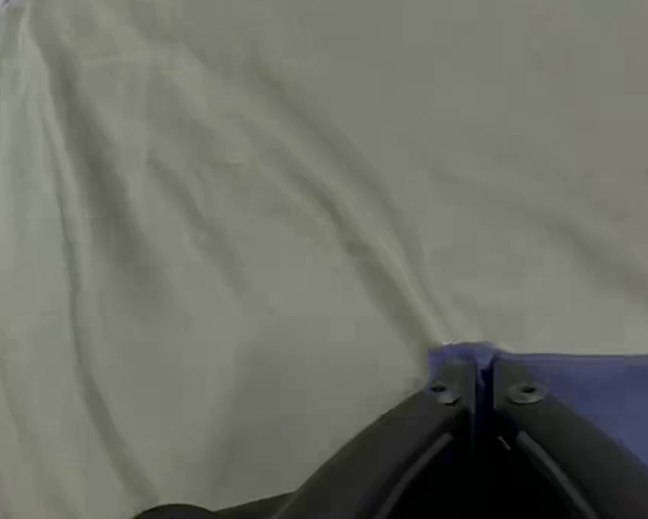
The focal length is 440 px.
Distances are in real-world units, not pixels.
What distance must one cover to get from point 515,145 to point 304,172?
0.09 meters

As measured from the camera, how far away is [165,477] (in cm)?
14.4

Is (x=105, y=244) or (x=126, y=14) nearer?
(x=105, y=244)

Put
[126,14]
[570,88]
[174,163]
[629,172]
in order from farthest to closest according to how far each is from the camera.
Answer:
1. [126,14]
2. [174,163]
3. [570,88]
4. [629,172]

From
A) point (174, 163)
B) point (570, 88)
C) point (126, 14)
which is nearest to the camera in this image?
point (570, 88)

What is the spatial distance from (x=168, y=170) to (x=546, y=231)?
0.18 m

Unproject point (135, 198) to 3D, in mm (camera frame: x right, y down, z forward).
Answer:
(-97, -26, 213)

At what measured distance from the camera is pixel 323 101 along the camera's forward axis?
0.21 m

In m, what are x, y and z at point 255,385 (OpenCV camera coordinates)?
(-0.025, 0.043, 0.151)

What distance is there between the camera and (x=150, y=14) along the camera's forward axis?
0.34m

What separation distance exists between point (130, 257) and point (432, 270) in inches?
5.27

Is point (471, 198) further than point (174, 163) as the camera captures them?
No

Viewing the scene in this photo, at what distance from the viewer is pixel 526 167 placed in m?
0.16

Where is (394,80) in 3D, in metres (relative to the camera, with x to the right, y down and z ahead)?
(0.033, -0.090, 0.206)

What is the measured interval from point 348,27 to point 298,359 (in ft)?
0.65

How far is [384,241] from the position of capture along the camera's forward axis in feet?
0.53

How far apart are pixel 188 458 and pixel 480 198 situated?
145 millimetres

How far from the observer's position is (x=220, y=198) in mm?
196

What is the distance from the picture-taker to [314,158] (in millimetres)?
192

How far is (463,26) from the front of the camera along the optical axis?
21.9 centimetres

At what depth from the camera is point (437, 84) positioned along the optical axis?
0.20m

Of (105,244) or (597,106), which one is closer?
(597,106)

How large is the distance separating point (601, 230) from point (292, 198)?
0.12m
